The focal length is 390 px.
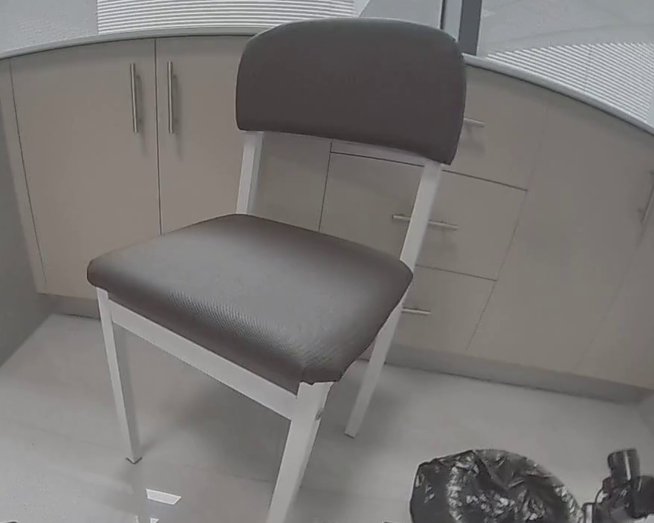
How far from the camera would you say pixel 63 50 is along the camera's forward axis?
0.69 m

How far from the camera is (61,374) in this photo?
0.79 metres

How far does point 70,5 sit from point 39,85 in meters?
0.47

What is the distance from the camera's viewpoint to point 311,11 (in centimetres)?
118.9

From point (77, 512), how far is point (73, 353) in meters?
0.51

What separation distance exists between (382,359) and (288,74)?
54.7 centimetres

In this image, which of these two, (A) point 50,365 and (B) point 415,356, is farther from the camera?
(B) point 415,356

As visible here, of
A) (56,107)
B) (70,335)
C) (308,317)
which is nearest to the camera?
(308,317)

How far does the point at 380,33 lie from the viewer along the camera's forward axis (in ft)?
1.95

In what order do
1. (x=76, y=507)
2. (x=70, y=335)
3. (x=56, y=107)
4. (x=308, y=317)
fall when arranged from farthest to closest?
(x=70, y=335)
(x=56, y=107)
(x=76, y=507)
(x=308, y=317)

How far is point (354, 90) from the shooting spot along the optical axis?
628mm

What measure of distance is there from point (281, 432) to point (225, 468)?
166mm

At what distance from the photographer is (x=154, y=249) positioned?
506mm

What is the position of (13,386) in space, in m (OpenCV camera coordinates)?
(-0.764, 0.291, 0.703)

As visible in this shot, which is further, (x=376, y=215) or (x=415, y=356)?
(x=415, y=356)

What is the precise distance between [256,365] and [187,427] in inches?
20.10

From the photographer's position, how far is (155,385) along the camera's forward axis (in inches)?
33.22

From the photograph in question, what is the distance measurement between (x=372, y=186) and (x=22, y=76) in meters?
0.84

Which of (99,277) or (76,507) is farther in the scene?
(76,507)

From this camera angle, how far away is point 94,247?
887 millimetres

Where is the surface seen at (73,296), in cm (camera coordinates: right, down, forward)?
(-71.5, 7.8, 93.8)

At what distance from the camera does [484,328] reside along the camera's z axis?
1028mm

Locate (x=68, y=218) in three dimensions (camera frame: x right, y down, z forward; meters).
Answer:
(-0.641, -0.137, 0.841)
